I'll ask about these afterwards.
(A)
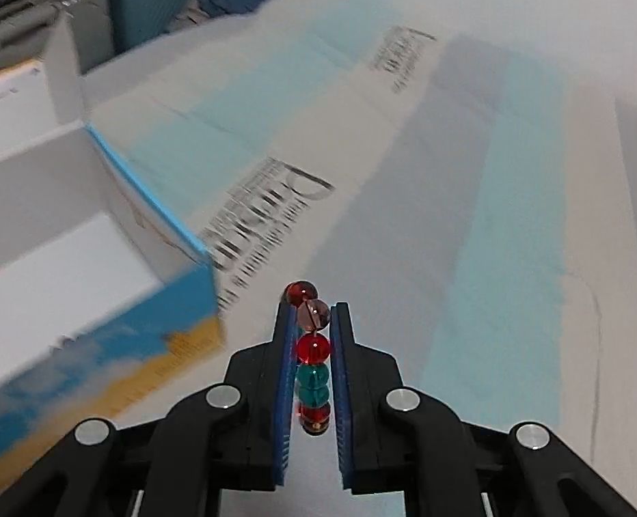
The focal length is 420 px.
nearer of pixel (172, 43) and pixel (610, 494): pixel (610, 494)
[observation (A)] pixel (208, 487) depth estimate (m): 0.064
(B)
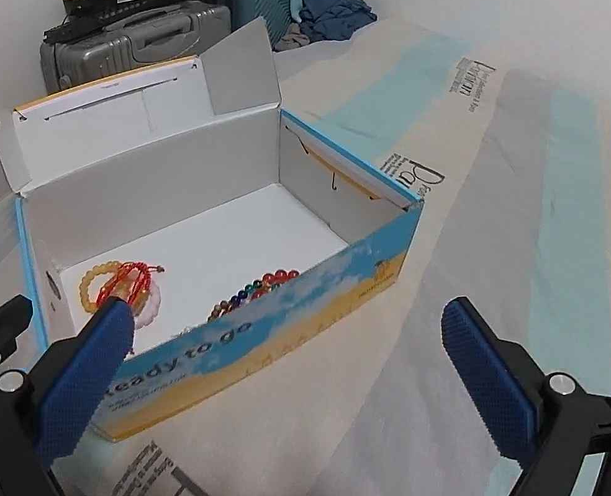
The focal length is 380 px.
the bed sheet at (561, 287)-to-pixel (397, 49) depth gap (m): 0.507
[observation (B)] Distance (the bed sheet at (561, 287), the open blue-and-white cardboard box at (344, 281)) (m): 0.337
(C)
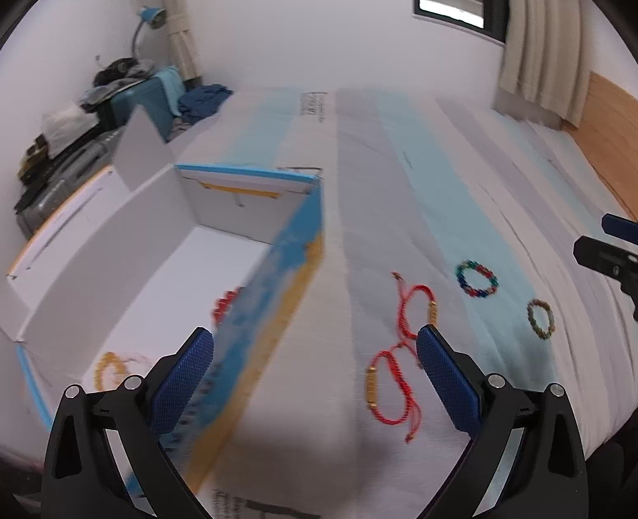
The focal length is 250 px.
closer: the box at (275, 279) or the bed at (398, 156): box
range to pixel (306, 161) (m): 0.536
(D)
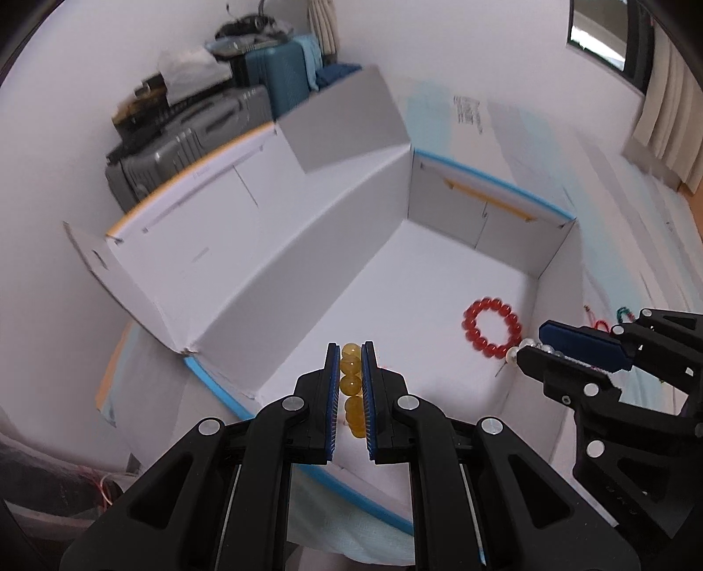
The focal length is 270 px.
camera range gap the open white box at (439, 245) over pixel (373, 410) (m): 0.280
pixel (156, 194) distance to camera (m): 0.289
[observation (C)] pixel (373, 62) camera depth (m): 0.828
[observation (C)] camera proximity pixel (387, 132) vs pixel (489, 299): pixel (489, 299)
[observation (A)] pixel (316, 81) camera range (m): 0.708
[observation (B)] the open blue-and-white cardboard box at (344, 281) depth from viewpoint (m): 0.331
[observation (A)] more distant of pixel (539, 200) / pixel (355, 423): pixel (539, 200)
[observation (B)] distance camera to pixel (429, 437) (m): 0.304
